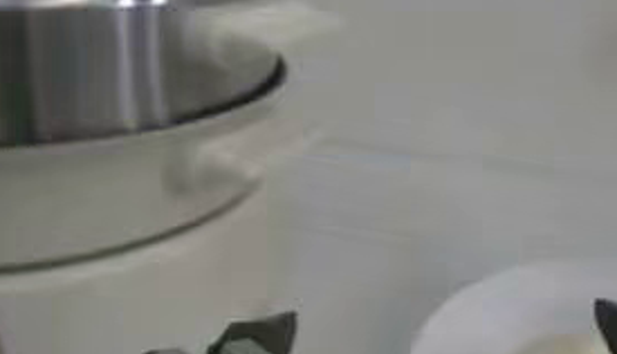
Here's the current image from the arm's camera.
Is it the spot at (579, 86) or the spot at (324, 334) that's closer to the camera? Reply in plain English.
It looks like the spot at (324, 334) is nearer.
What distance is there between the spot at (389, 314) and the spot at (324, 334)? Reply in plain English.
Looks like 62 mm.
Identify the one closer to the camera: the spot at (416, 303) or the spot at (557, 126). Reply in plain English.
The spot at (416, 303) is closer to the camera.
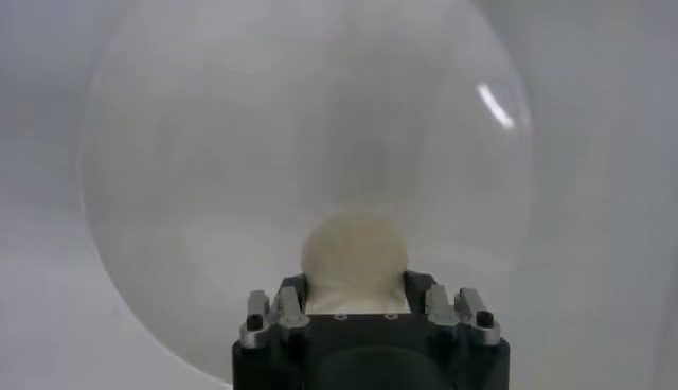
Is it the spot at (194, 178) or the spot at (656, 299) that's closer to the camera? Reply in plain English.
It looks like the spot at (194, 178) is nearer.
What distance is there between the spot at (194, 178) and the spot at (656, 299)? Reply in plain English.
Looks like 475 mm.
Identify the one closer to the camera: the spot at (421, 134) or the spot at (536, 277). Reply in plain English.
The spot at (421, 134) is closer to the camera.
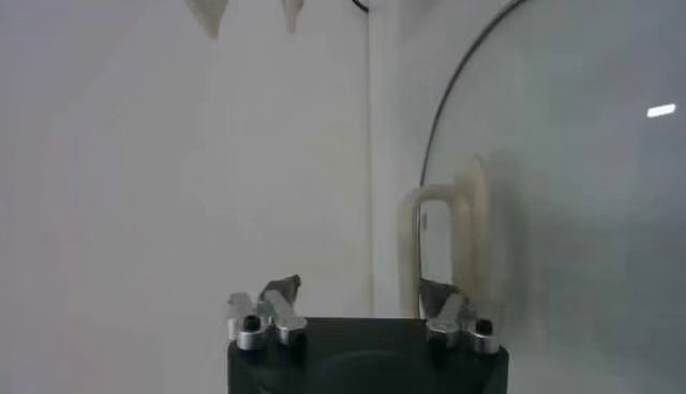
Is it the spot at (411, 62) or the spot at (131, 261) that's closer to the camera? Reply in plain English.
It looks like the spot at (411, 62) is nearer.
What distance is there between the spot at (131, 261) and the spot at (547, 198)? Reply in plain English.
Looks like 529 mm.
